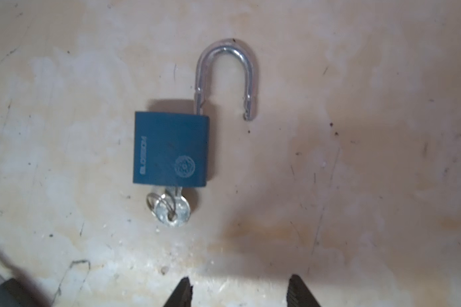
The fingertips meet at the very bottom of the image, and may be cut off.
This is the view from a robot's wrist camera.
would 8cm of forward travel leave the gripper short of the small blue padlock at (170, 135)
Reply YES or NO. NO
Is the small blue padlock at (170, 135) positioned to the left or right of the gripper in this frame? Left.
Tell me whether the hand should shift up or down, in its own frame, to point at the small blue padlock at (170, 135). Up.
